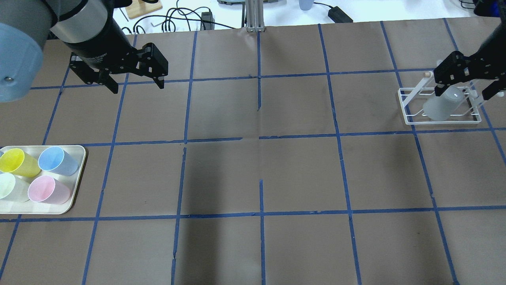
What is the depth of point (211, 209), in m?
0.80
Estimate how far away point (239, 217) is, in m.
0.78
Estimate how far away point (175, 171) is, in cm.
85.4
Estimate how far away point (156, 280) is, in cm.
72.6
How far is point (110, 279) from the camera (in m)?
0.74
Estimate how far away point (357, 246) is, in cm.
73.8
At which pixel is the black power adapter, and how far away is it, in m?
(337, 15), 1.155 m
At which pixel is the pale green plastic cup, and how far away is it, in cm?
(13, 188), 78.0 cm
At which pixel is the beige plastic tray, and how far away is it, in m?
(7, 206), 0.830 m
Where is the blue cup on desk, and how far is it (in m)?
(305, 5), 1.185 m
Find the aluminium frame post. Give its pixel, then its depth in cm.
(254, 8), 97.1 cm
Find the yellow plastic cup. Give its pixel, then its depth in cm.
(14, 160), 84.5 cm
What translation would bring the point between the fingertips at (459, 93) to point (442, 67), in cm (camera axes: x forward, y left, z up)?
-6.4, 7.8, 3.5
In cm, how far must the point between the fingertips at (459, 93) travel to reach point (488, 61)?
12.4
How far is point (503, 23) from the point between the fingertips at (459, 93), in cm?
16.3
